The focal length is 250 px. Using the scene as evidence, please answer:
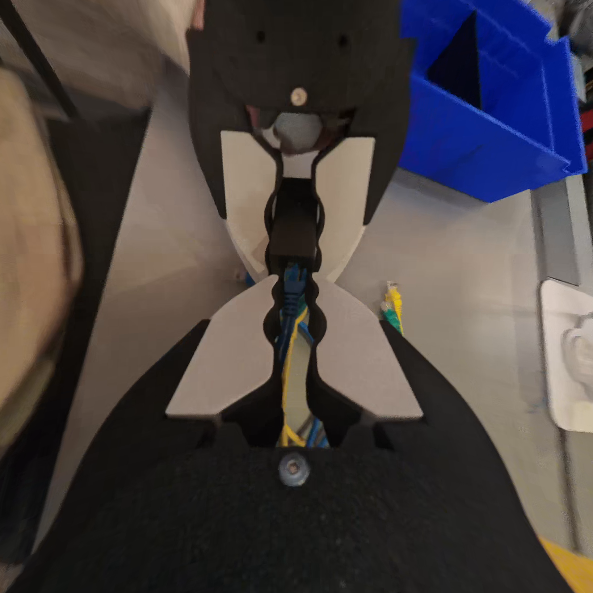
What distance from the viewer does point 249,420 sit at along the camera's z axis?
7.0 cm

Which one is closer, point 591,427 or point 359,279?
point 359,279

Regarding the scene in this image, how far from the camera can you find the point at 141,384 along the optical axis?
0.070 metres

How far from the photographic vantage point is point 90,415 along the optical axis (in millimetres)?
184

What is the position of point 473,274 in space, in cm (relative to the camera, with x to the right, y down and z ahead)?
(25.4, -3.1, 35.6)

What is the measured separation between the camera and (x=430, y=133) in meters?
0.275

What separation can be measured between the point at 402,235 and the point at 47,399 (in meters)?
0.417

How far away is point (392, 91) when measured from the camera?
0.104 m

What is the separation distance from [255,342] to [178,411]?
30mm

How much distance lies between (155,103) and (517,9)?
0.459 metres

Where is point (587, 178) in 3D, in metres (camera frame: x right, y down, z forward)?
(2.373, -0.959, 2.030)

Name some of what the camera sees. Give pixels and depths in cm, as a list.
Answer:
- blue bin (481, 128): 25.9 cm
- white holder (565, 353): 38.7 cm

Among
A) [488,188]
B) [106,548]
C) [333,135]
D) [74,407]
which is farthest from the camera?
[488,188]

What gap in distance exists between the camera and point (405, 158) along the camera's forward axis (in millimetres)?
318

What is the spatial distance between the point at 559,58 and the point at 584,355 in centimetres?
43.7

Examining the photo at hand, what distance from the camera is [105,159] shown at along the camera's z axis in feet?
0.895

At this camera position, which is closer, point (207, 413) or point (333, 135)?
point (207, 413)

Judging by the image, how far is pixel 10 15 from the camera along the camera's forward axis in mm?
409
